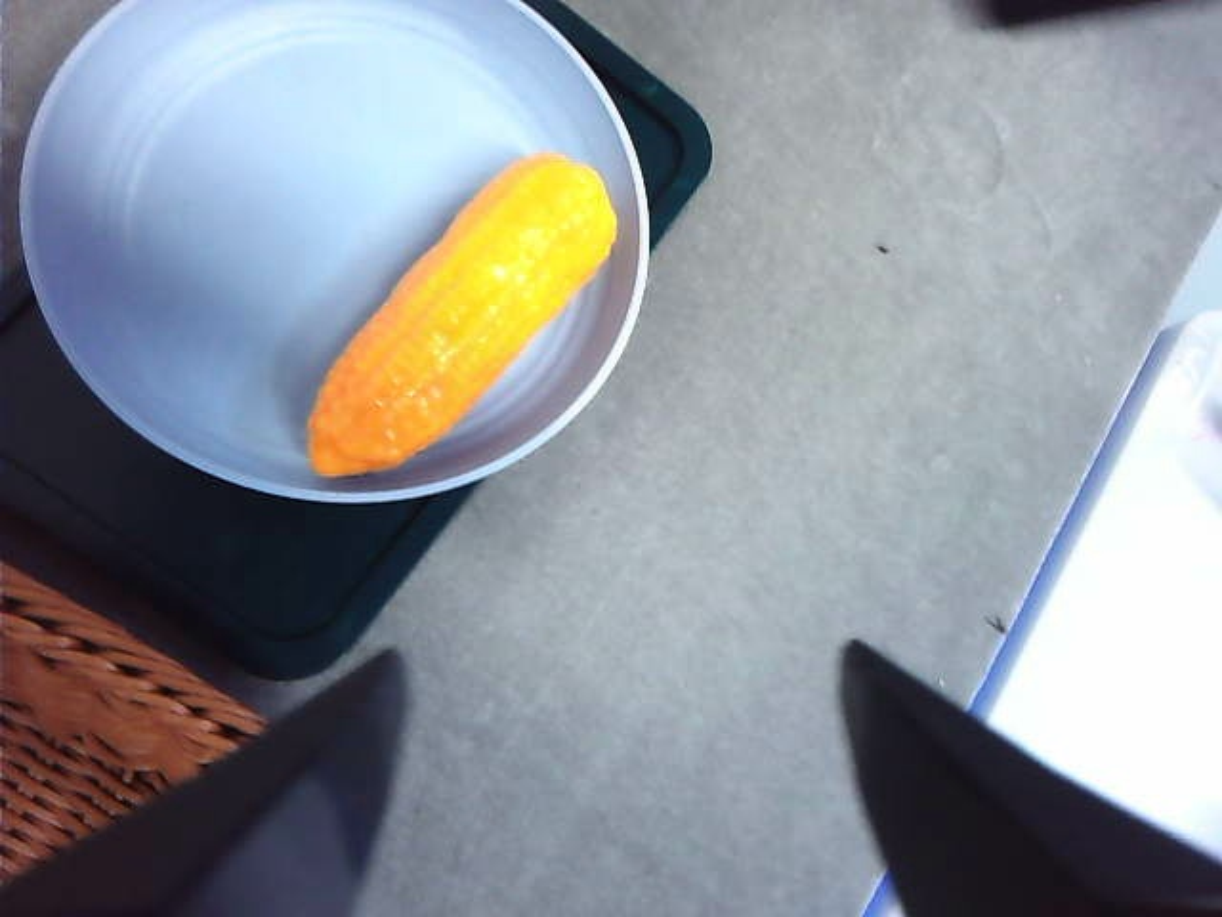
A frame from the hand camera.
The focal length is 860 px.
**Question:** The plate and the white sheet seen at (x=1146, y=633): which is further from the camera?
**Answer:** the white sheet

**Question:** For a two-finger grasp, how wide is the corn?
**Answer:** 4.3 cm

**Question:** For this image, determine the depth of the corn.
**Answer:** 27.1 cm

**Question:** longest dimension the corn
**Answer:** 13.5 cm

